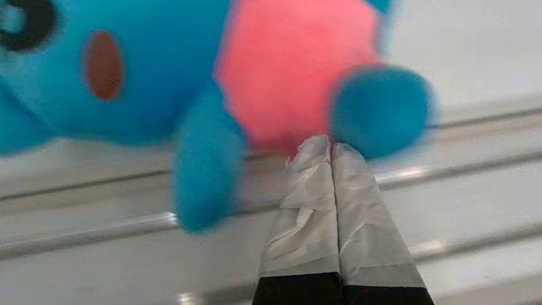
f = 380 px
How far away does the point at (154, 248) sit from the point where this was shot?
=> Approx. 0.17m.
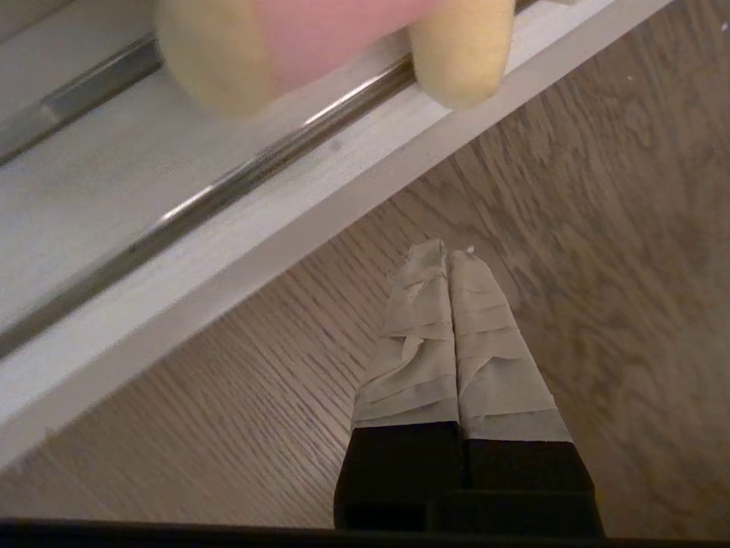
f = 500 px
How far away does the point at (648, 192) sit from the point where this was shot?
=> Approx. 0.27m.
